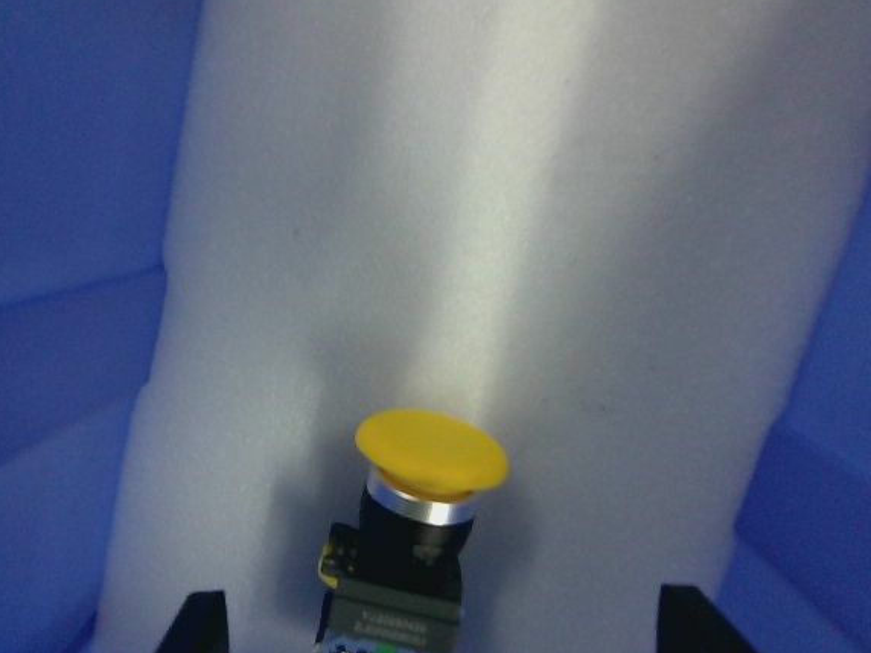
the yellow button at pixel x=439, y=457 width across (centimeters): 4.2
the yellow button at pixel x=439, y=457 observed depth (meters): 0.187
